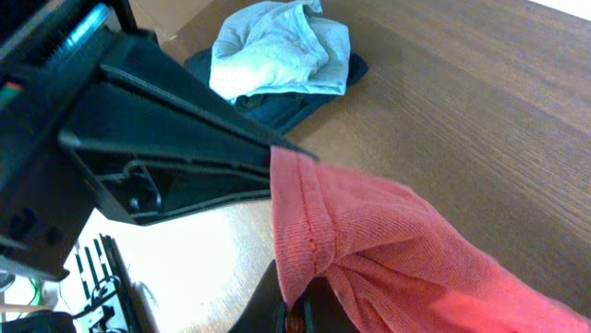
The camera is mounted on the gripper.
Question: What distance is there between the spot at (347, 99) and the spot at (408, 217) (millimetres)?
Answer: 401 mm

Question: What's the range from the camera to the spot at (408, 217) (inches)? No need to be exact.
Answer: 4 in

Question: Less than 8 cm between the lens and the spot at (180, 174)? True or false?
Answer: False

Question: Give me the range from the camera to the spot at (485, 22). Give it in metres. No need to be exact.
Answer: 0.45 m

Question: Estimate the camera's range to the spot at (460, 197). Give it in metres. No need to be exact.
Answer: 0.36 m

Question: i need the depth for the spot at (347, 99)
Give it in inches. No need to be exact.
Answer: 19 in

